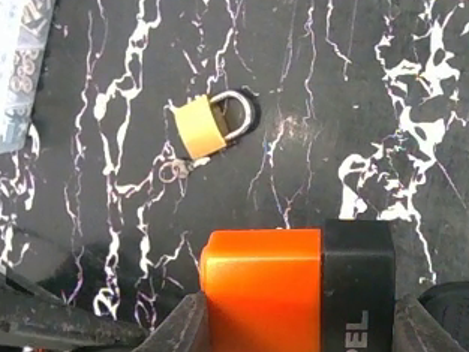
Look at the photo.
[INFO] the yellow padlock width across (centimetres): 3.4
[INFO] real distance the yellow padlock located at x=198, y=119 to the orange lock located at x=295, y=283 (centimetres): 31.1
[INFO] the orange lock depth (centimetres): 13.9
